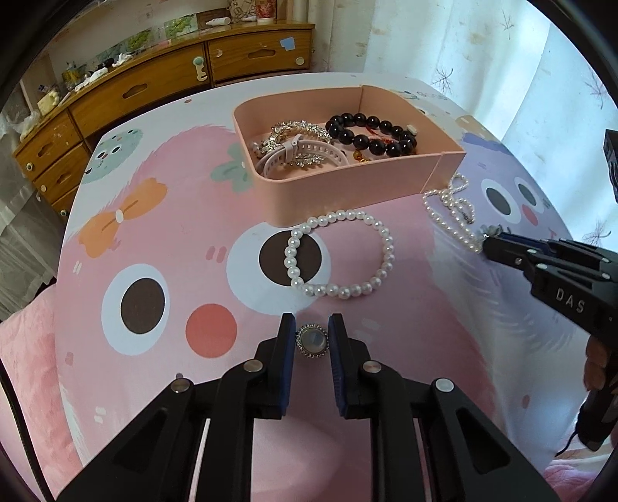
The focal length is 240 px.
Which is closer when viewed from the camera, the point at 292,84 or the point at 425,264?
the point at 425,264

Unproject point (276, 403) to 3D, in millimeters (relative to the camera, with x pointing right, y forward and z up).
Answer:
(-9, 62, -42)

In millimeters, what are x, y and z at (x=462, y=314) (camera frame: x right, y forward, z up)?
(112, 143, -38)

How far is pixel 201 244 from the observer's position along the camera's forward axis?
0.522 ft

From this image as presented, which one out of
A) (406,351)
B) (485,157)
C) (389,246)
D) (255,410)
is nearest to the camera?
(255,410)

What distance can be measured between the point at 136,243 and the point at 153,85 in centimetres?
68.8

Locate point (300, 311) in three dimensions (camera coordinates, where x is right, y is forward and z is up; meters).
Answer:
(-0.005, 0.141, -0.030)

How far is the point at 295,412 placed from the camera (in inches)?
4.48

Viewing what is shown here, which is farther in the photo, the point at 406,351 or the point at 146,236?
the point at 146,236

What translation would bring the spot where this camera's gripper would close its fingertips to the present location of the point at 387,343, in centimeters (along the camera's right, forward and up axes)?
(4.9, 0.3, -1.5)

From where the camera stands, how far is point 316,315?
140mm

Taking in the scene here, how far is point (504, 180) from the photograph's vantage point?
0.226 m

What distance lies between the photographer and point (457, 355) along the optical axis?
129 millimetres

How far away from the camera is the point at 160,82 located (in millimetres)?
460

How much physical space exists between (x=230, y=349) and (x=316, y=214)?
106 mm

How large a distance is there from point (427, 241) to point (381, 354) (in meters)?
0.094

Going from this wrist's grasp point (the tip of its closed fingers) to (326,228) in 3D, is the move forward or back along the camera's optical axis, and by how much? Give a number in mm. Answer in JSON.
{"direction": "forward", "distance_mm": 39}

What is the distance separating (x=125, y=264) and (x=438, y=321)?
236 millimetres

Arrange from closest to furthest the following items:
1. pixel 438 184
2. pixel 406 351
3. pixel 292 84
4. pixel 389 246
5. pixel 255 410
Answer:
pixel 255 410 < pixel 406 351 < pixel 389 246 < pixel 438 184 < pixel 292 84

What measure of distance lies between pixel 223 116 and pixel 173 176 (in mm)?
115

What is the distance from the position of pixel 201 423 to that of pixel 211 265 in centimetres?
10.9

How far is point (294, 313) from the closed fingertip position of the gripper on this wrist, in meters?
0.013

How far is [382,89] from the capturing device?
0.666 ft

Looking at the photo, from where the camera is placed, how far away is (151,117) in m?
0.256

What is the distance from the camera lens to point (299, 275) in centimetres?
14.9

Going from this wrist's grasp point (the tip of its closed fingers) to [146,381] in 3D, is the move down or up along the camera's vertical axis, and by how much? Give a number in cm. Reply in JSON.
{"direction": "down", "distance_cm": 4.2}
